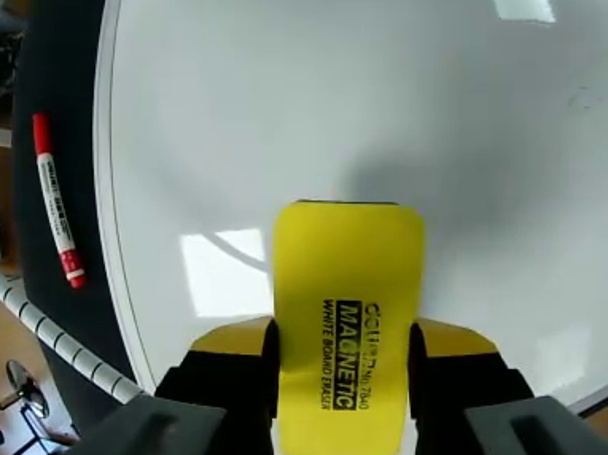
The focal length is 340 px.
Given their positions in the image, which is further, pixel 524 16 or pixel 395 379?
pixel 524 16

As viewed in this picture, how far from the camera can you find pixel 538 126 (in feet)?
0.567

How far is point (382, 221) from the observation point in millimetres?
109

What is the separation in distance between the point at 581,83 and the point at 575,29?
0.156 feet

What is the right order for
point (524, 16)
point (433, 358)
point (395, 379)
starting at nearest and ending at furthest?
point (433, 358) < point (395, 379) < point (524, 16)

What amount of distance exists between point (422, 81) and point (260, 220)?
12.8 cm

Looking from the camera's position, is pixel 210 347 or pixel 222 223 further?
pixel 222 223

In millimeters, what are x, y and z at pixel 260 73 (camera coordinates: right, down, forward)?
(-28, -92, 187)

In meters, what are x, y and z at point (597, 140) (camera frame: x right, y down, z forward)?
(0.212, -0.055, 0.168)

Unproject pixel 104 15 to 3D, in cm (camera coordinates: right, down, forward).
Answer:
(-17.0, -16.0, 19.5)

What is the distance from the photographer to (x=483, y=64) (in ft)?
0.565

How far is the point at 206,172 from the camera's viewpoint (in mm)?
197

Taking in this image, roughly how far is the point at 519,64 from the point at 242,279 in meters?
0.229

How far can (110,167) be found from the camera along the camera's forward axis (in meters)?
0.205

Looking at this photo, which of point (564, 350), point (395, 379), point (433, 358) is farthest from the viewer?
point (564, 350)

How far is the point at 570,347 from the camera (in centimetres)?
18.7

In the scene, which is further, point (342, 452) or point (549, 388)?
point (549, 388)

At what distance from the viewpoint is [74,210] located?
0.217 m

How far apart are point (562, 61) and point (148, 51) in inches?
11.75

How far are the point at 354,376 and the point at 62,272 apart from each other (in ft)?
0.805

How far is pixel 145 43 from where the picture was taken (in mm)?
193

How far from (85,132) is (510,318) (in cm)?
33.1

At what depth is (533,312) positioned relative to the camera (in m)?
0.187
